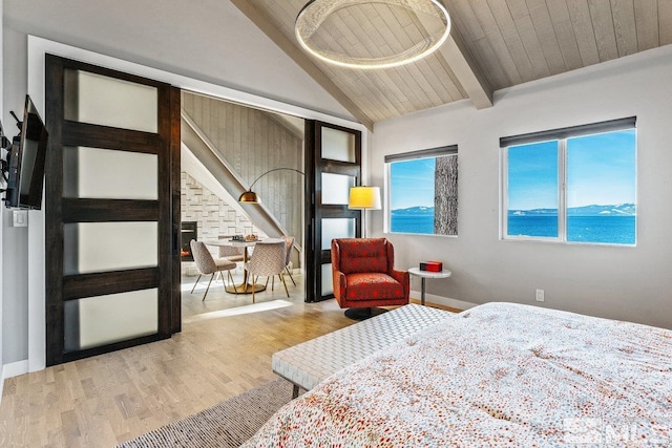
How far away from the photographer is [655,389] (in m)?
1.11

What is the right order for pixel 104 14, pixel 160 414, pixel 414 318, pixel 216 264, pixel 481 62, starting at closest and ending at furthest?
pixel 160 414, pixel 414 318, pixel 104 14, pixel 481 62, pixel 216 264

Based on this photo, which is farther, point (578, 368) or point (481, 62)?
point (481, 62)

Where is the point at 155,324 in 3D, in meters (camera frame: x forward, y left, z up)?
(3.15, 1.66, -0.93)

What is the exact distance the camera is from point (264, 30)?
4016mm

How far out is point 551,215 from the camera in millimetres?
3646

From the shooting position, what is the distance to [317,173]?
4496mm

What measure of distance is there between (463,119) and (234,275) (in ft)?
15.7

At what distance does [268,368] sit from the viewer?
102 inches

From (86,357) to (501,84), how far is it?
4.75 m

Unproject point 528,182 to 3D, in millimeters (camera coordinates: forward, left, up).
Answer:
(3814, -2149, 468)

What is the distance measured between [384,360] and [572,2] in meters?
3.21

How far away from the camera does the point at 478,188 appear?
13.2ft

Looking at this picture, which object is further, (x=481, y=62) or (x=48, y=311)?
(x=481, y=62)

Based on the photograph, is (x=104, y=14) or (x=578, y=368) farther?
(x=104, y=14)

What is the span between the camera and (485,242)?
3.97m

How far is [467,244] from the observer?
4133 millimetres

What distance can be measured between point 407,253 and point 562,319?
288 cm

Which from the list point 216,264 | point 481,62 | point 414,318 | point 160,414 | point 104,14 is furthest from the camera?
point 216,264

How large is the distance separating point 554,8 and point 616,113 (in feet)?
3.67

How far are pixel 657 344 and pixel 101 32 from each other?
4.29m

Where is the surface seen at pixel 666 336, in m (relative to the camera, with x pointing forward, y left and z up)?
(1.63, -1.58, -0.54)

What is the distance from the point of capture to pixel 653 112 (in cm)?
295
